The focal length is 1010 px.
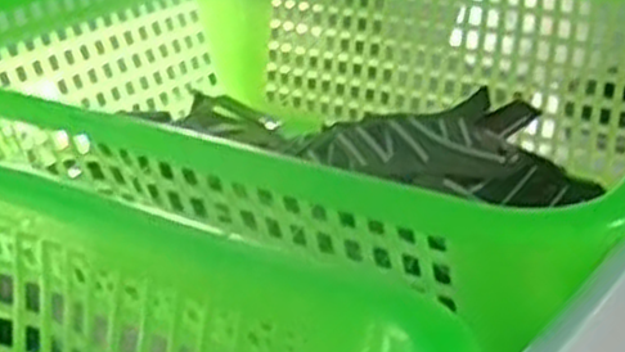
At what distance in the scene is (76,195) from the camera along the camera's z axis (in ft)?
0.961

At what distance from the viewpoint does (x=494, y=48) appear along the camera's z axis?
1.803 ft

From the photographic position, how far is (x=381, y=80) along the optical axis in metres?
0.598

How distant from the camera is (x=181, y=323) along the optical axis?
265 mm

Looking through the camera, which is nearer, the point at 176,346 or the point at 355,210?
the point at 176,346

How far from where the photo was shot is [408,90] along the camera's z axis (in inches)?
23.14

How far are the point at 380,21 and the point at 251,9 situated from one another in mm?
88

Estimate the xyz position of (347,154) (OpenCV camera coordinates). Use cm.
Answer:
(1.6, -0.9, 43.9)

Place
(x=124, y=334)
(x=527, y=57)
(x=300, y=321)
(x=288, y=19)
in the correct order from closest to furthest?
(x=300, y=321) < (x=124, y=334) < (x=527, y=57) < (x=288, y=19)

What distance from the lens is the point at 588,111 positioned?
51.6 cm

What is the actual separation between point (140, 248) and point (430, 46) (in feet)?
1.100

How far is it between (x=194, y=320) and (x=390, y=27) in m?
0.359

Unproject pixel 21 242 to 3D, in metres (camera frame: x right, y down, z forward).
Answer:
(-0.082, 0.019, 0.302)

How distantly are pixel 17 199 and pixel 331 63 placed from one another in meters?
0.340

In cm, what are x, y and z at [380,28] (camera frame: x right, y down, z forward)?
(4.0, -8.6, 59.6)

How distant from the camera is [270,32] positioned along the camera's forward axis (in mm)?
639

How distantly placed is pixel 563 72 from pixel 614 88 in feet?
0.113

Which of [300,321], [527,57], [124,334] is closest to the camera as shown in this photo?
[300,321]

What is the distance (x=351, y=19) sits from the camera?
0.605m

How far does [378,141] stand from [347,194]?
0.464 feet

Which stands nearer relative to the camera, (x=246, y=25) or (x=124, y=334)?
(x=124, y=334)

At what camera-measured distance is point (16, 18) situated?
2.121ft
